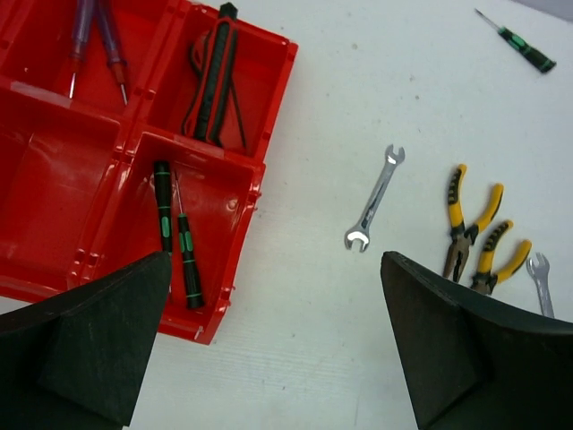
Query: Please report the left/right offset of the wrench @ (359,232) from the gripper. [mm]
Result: right by 90 millimeters
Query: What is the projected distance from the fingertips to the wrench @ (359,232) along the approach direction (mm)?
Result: 171 millimeters
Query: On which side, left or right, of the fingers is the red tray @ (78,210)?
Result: left
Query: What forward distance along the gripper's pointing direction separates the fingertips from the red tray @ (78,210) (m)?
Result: 0.146 meters
